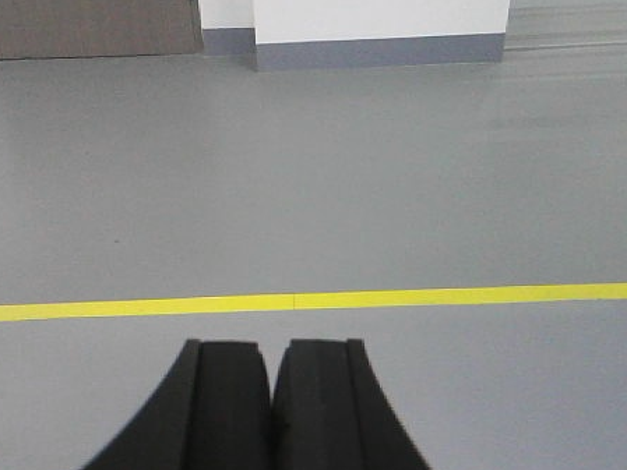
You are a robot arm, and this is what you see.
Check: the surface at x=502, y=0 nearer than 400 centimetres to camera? yep
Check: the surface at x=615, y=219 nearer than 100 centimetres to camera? nope
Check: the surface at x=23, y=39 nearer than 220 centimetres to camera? nope
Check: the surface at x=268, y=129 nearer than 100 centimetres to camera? nope
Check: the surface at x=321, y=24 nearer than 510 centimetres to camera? yep
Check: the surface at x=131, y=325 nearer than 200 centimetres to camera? yep
